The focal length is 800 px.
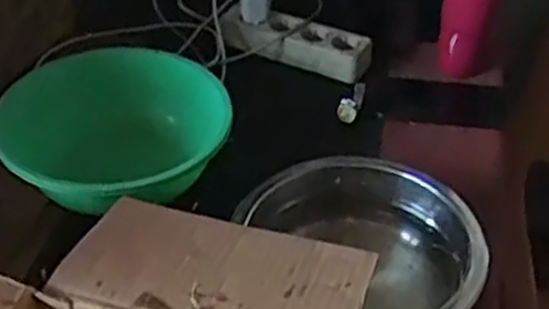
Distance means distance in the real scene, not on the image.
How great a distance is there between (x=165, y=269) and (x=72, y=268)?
0.223ft

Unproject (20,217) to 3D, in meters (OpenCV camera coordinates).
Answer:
(-0.262, 0.066, 0.843)

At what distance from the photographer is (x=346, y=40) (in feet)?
3.29

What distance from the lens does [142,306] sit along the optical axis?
57.7 centimetres

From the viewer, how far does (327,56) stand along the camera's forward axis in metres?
0.99

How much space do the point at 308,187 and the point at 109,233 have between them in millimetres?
217

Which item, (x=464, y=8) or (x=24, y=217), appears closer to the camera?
(x=24, y=217)

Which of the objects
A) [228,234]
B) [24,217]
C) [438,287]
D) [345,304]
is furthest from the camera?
[24,217]

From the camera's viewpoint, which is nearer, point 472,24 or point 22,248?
point 22,248

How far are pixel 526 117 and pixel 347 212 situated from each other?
1.817ft

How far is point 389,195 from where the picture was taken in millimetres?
771

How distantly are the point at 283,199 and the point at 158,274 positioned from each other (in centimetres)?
20.1

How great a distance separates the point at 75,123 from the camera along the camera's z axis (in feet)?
2.80

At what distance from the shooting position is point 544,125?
1217 millimetres

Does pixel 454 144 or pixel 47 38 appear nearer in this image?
pixel 454 144

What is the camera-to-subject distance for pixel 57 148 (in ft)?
2.79

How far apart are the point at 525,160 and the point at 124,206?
769mm

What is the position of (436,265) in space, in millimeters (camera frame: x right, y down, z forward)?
(150, 103, 732)

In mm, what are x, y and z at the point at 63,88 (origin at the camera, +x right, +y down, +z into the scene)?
(-219, -68, 853)

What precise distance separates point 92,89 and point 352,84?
0.32m

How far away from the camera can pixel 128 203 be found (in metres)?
0.66

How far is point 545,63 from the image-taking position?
117.9 cm

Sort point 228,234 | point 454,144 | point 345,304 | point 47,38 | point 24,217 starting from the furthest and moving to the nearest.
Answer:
point 47,38 → point 454,144 → point 24,217 → point 228,234 → point 345,304
